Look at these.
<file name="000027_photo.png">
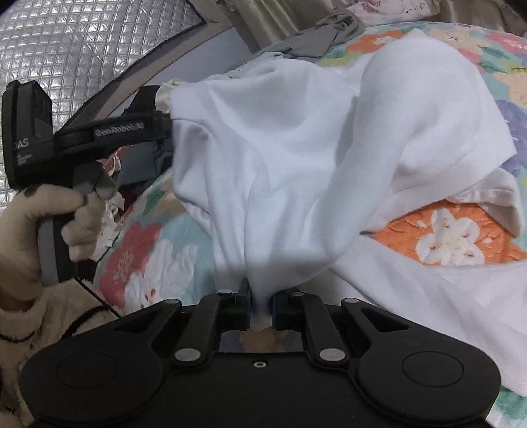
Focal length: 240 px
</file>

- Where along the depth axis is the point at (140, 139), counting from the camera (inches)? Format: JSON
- {"estimate_in": 6.3}
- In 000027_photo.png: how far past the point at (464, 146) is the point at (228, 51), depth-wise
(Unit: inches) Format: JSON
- {"estimate_in": 37.5}
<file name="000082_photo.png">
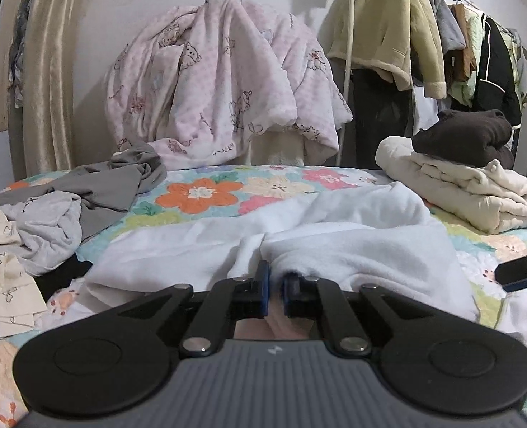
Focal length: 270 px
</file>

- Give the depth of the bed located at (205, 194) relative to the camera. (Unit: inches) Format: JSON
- {"estimate_in": 21.2}
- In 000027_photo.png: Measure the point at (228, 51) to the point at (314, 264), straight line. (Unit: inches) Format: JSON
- {"estimate_in": 54.3}
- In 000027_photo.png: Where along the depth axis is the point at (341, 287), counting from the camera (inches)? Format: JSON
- {"estimate_in": 5.9}
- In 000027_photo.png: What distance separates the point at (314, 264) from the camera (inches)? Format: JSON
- {"estimate_in": 4.3}
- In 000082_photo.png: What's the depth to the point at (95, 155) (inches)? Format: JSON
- {"estimate_in": 44.4}
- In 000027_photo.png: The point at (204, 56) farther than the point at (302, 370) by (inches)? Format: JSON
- {"estimate_in": 37.3}
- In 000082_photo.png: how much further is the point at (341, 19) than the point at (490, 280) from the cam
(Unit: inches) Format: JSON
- {"estimate_in": 28.4}
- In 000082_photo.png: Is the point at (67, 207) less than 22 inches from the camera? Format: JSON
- {"estimate": true}
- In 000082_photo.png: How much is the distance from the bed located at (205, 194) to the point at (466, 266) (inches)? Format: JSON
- {"estimate_in": 19.6}
